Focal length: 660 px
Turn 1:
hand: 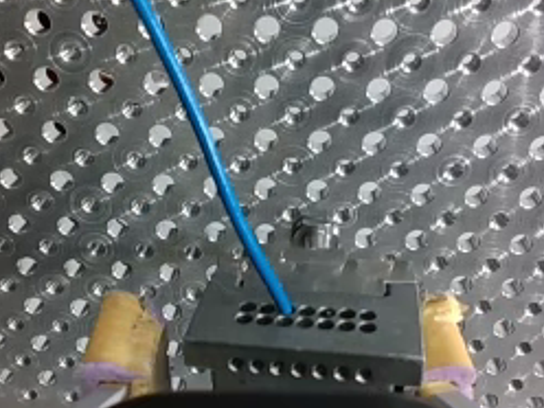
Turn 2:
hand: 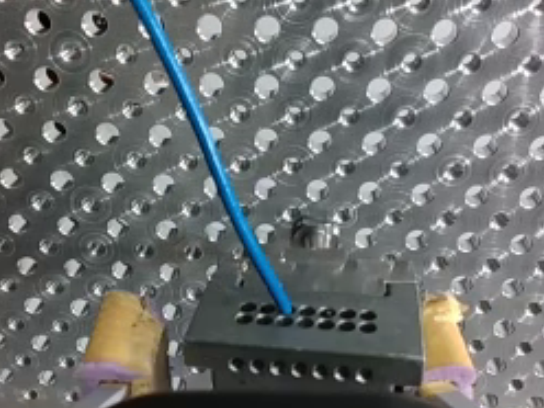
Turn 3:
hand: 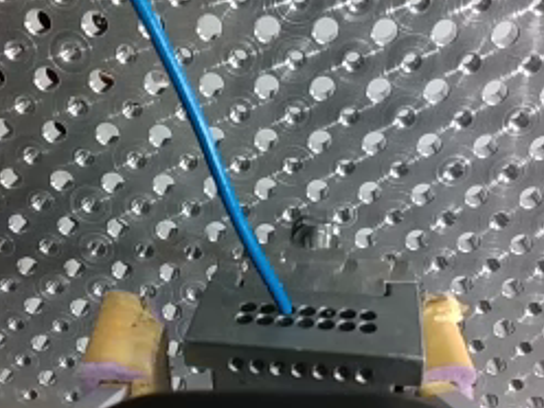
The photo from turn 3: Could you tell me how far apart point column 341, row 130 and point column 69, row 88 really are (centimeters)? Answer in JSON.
{"answer_cm": 10.4}
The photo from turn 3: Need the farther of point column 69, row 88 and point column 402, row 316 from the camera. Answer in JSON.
{"answer": "point column 69, row 88"}
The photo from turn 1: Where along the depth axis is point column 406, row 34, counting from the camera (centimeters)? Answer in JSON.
{"answer_cm": 23.5}
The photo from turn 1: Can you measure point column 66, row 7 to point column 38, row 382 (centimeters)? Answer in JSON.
{"answer_cm": 17.9}
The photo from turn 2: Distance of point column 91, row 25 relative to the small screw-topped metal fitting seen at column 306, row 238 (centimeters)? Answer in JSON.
{"answer_cm": 11.3}
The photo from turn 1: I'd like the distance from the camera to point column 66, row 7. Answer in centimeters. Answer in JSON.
{"answer_cm": 23.6}
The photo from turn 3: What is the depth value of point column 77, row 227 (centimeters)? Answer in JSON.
{"answer_cm": 27.8}
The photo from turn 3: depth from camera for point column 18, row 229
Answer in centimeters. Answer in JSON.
{"answer_cm": 28.0}
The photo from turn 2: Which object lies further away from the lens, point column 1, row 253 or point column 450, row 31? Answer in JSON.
{"answer": "point column 1, row 253"}
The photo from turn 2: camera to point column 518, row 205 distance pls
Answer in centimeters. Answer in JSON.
{"answer_cm": 26.2}
